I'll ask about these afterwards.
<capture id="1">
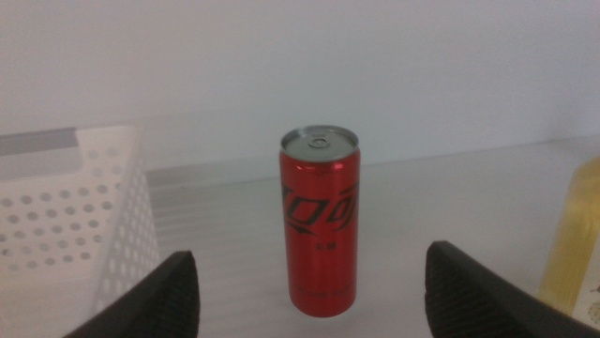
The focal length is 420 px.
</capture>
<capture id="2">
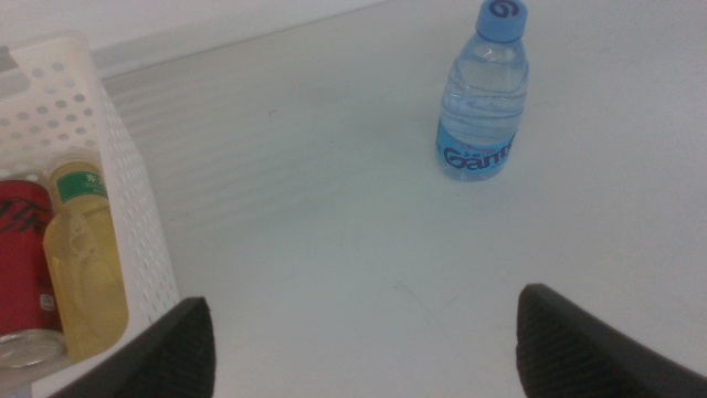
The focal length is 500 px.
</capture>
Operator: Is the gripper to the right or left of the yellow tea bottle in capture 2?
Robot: right
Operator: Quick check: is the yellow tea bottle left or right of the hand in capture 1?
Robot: right
